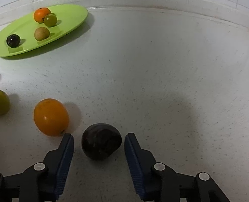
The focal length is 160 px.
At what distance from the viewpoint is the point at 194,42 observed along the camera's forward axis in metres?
0.240

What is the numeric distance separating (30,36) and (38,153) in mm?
247

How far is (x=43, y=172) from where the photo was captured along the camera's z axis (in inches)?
2.58

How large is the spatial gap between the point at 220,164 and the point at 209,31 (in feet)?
0.895

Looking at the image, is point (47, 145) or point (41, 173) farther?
point (47, 145)

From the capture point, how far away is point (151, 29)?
259 millimetres

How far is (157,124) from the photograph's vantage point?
5.69 inches

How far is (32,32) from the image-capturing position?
0.258 metres

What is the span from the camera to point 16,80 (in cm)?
17.8

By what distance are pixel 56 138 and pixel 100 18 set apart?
0.266 metres

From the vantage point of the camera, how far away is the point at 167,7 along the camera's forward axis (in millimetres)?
333

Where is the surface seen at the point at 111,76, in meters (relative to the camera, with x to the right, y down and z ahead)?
(-0.015, -0.029, 0.183)

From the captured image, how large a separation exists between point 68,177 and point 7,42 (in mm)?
258

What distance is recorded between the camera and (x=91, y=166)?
0.118m

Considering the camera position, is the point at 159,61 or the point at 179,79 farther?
the point at 159,61

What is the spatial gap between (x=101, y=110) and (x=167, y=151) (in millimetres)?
74

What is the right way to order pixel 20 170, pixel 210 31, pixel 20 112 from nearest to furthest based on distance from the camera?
pixel 20 170 → pixel 20 112 → pixel 210 31

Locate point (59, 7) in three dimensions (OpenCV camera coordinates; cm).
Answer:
(-15.1, -23.4, 31.0)

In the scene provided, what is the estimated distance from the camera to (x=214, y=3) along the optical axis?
1.002 feet

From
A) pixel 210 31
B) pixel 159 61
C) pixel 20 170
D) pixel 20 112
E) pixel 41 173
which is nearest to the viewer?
pixel 41 173

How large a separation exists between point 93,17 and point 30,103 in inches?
9.33

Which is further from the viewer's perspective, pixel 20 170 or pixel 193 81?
pixel 193 81

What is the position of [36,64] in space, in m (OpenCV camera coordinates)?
(-0.128, -0.054, 0.198)
